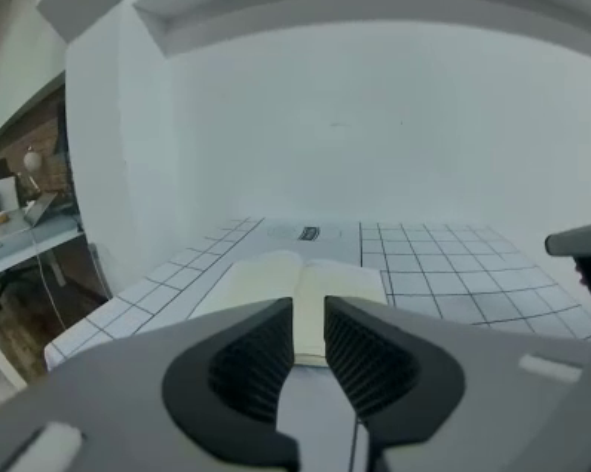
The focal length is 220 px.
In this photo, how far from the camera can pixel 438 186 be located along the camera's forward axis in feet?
1.81

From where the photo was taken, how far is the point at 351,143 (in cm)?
56.7

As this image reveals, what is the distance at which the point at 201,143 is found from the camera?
0.68 metres

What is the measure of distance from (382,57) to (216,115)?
52.9 cm

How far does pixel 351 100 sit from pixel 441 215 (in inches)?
16.89

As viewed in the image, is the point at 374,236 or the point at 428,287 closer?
the point at 428,287

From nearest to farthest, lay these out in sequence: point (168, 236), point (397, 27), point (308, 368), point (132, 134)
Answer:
point (308, 368), point (397, 27), point (132, 134), point (168, 236)

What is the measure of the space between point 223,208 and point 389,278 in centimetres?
57.7

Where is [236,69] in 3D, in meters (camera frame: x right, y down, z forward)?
(-0.189, -0.496, 0.553)

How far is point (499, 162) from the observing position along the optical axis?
18.72 inches

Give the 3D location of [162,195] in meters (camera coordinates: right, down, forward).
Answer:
(-0.458, -0.126, 0.708)

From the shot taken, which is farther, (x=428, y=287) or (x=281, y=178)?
(x=281, y=178)

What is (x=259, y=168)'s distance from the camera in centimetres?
66.3

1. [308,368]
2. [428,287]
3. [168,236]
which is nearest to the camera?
[308,368]

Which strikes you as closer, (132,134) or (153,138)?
(132,134)

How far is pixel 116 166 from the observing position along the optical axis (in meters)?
0.57

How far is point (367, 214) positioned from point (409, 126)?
277mm

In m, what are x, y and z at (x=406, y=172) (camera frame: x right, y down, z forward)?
(0.309, -0.170, 0.562)

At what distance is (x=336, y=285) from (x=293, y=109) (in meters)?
0.49

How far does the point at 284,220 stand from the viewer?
0.69 m

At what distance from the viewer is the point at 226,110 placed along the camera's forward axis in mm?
614

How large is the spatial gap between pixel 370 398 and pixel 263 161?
0.65 meters

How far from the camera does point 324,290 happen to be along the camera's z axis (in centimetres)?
36.2
